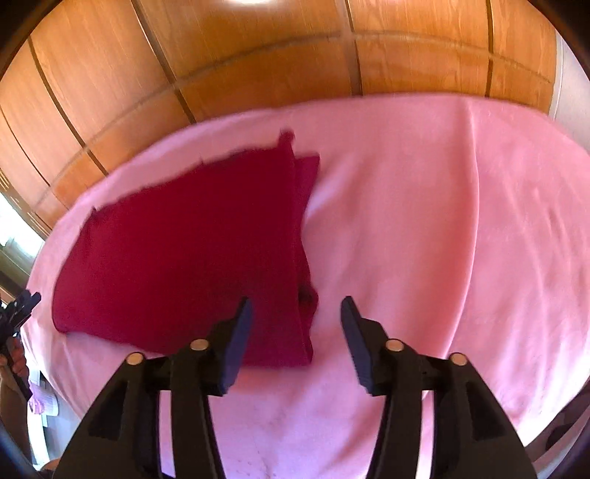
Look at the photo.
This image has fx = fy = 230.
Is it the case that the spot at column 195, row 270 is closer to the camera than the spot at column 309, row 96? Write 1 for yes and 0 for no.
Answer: 1
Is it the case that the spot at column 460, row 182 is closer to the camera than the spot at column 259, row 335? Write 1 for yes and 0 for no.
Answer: 0
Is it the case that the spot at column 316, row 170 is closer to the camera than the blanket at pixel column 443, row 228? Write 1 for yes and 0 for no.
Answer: 0
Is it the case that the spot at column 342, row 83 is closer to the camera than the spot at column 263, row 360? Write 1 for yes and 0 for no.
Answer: 0
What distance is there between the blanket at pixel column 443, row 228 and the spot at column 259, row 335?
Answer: 17.6 centimetres
